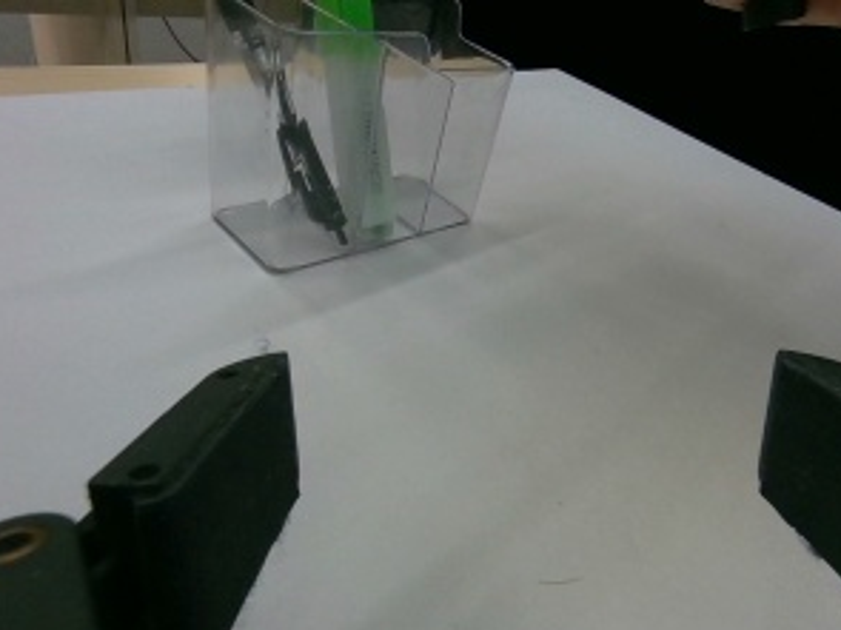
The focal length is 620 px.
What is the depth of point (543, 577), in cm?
18.5
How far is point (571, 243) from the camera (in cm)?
35.9
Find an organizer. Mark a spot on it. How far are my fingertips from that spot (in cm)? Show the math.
Where the fingertips would meet: at (534, 383), depth ≈ 11.4 cm
Organizer: at (357, 112), depth ≈ 24.3 cm
Forward = object depth - fingertip depth = 24.3 - 11.4 = 12.9 cm
Right of the fingertips ≈ -5.8 cm
Down from the fingertips ≈ -9.8 cm
Straight-line distance = sqrt(forward^2 + right^2 + down^2) = sqrt(12.9^2 + (-5.8)^2 + (-9.8)^2) = 17.2 cm
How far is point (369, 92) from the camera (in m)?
0.242
